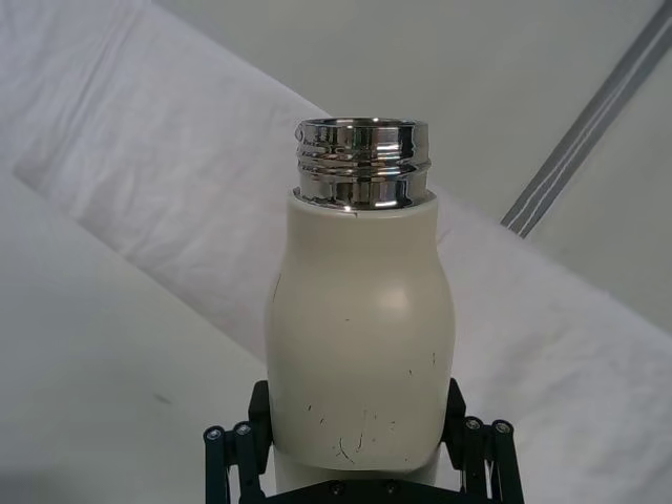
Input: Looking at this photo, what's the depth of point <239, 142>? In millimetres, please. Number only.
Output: 570
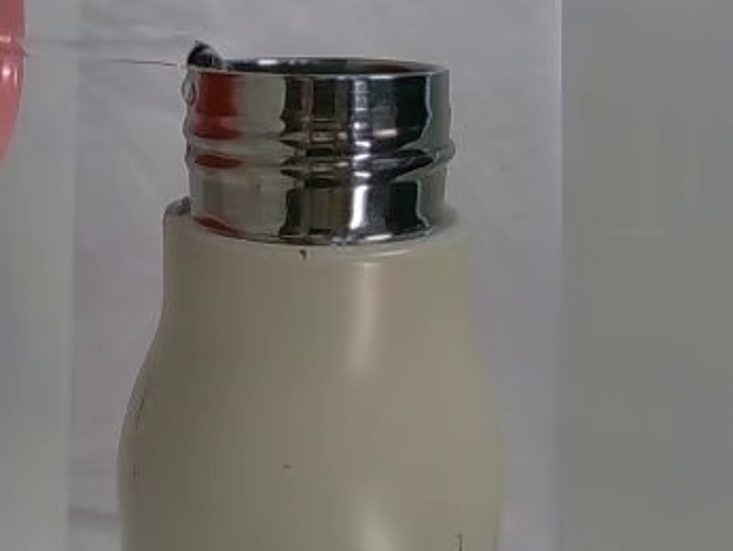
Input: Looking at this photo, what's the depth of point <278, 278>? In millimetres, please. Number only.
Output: 116
